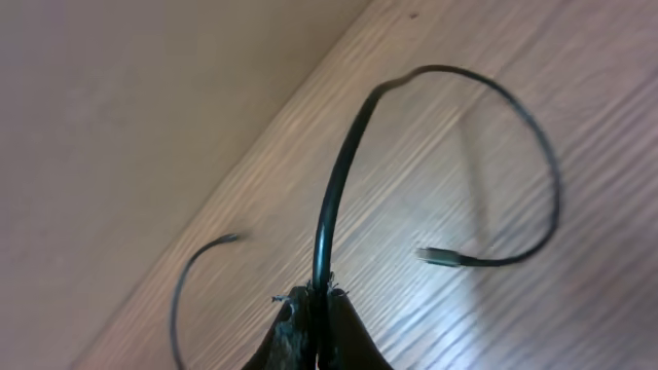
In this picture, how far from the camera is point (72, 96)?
25.1 cm
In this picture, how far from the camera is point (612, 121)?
24.9 cm
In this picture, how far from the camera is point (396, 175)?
31.7 cm
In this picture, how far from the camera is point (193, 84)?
30.5 cm
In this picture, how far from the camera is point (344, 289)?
31.5 cm
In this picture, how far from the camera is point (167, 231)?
41.4 cm
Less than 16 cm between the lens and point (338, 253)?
no
